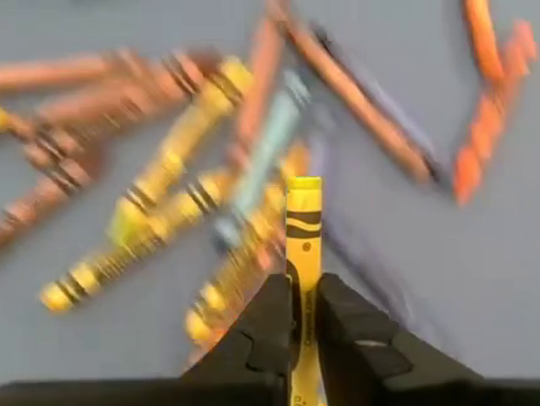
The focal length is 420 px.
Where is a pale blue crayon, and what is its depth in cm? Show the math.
Position in the image: (292, 97)
Opposite edges: (225, 246), (300, 80)
Apparent size = √((300 - 225)² + (246 - 80)²) = 182 px
True size ≈ 8.1 cm
Depth = focal length × true size / apparent size = 420 × 8.1 / 182 = 18.7 cm
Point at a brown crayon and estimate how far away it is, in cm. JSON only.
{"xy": [71, 175], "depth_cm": 16.8}
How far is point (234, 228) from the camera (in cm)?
17.2
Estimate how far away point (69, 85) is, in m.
0.18
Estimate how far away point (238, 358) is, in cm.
6.5
